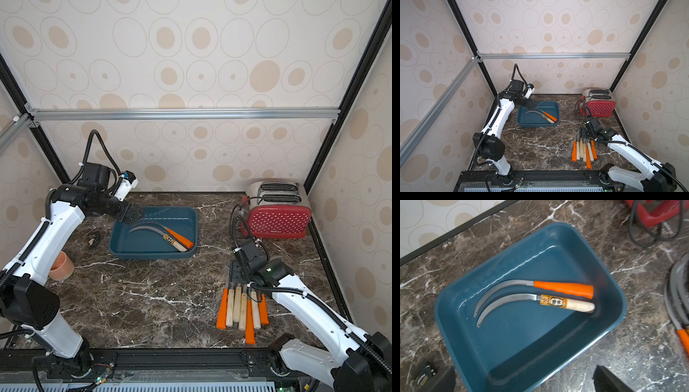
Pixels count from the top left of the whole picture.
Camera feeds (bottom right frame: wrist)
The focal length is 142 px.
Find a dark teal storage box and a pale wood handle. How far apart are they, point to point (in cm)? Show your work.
Dark teal storage box: at (521, 352), depth ≈ 32.9 cm
Pale wood handle: at (569, 305), depth ≈ 32.9 cm
Offset in the image plane ≈ 15.3 cm
Depth offset = 32.9 - 32.9 = 0.0 cm
Total distance = √(offset in the image plane² + depth offset²) = √(15.3² + 0.0²) = 15.3 cm
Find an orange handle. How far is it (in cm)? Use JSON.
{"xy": [563, 288], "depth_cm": 34.4}
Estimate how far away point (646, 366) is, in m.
0.328
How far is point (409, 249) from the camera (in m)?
0.399
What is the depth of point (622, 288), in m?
0.364
